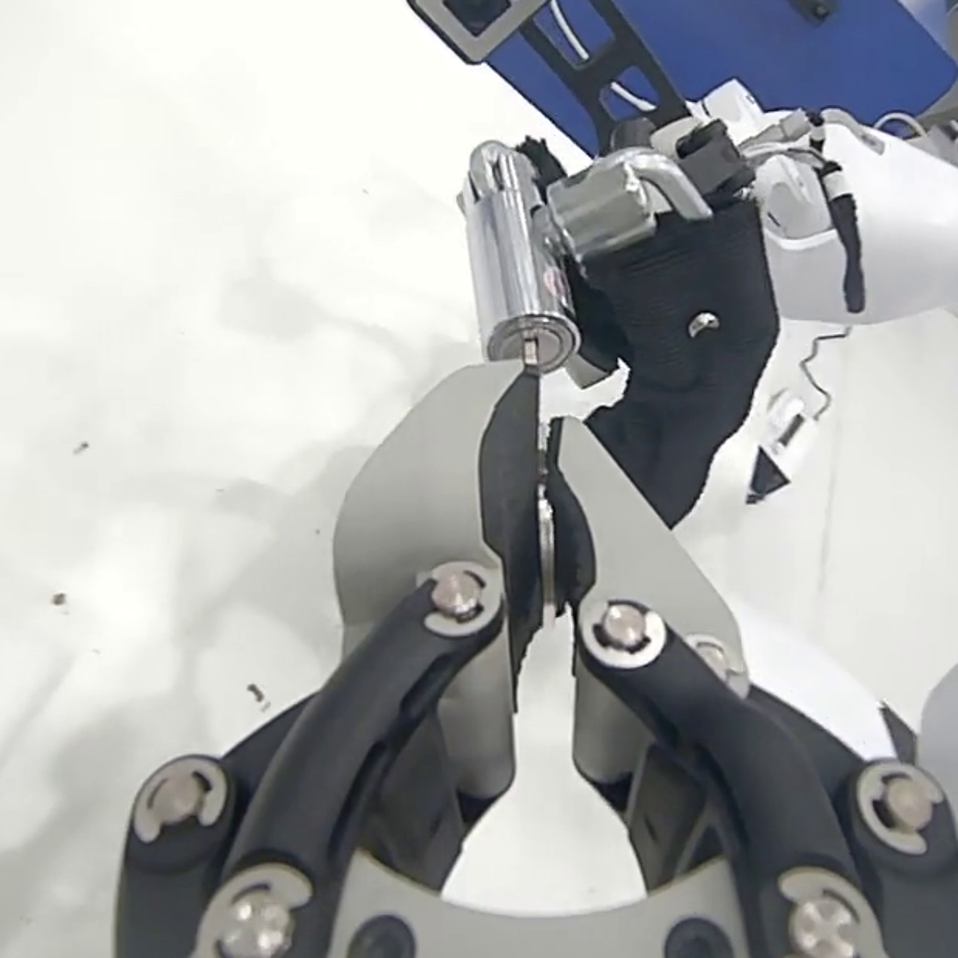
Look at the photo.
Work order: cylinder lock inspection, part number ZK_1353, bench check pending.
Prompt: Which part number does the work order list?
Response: ZK_1353

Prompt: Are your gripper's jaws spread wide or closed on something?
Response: Closed on something

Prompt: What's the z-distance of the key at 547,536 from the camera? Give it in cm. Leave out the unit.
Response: 11.9

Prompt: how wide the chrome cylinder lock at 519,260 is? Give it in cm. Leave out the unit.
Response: 1.7

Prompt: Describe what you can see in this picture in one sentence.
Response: A two-jawed gripper holds a thin metal piece that goes into the end of a shiny cylindrical lock, beside a black-covered robot arm over a pale, speckled surface.

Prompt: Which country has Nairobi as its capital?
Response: Kenya

